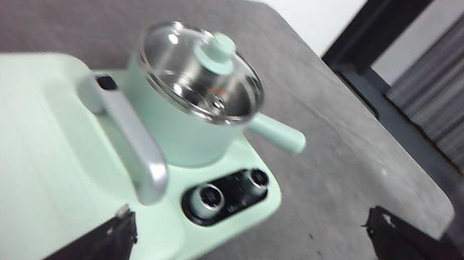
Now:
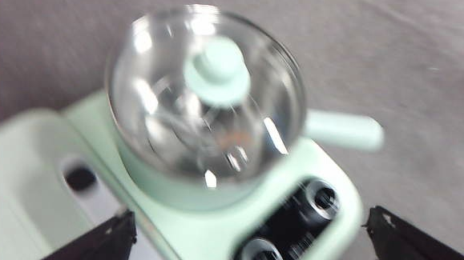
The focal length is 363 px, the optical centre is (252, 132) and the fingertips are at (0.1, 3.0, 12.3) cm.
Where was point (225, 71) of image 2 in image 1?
[225, 50]
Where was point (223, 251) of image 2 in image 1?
[178, 189]
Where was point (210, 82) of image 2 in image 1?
[210, 58]
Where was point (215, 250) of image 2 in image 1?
[172, 187]
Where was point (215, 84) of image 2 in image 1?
[213, 60]
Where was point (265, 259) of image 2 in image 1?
[213, 196]
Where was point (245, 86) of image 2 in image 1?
[230, 70]
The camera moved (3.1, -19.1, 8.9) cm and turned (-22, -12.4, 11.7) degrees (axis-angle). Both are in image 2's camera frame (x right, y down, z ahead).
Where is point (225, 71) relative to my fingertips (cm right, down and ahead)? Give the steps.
In image 1: (225, 50)
Lens distortion: small
With the camera's turn undone = (225, 50) rotated by (22, 12.4, -11.7) degrees = (271, -119)
Shift in y = -119 - 71 = -190 px
Pixels from centre = -119 - 132 = -251 px
Depth = (focal length * move down - pixels from centre * move ahead) / shift = (363 * (-19.1) - (-251) * 8.9) / (-190) = (-6933.3 - (-2233.9)) / (-190) = -4699.4 / (-190) = 24.7 cm
Right of the camera = (x - centre x) * depth / focal length = (225 - 252) * 24.7 / 363 = -1.8 cm
Down from the camera = (y - centre y) * depth / focal length = (71 - 132) * 24.7 / 363 = -4.2 cm
From the fingertips = (right, down, depth) - fingertips = (-1.8, -4.2, 24.7) - (0.1, 3.0, 12.3) = (-1.9, -7.2, 12.4) cm
Would the fingertips close on that exact spot? no
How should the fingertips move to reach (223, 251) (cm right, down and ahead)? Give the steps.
In image 1: (178, 189)
Lens distortion: small
With the camera's turn undone = (178, 189) rotated by (22, 12.4, -11.7) degrees = (256, 54)
Shift in y = 54 - 251 = -197 px
Pixels from centre = 54 - 132 = -78 px
Depth = (focal length * move down - pixels from centre * move ahead) / shift = (363 * (-19.1) - (-78) * 8.9) / (-197) = (-6933.3 - (-694.2)) / (-197) = -6239.1 / (-197) = 31.7 cm
Right of the camera = (x - centre x) * depth / focal length = (223 - 252) * 31.7 / 363 = -2.5 cm
Down from the camera = (y - centre y) * depth / focal length = (251 - 132) * 31.7 / 363 = 10.4 cm
From the fingertips = (right, down, depth) - fingertips = (-2.5, 10.4, 31.7) - (0.1, 3.0, 12.3) = (-2.6, 7.4, 19.4) cm
Would the fingertips close on that exact spot? no
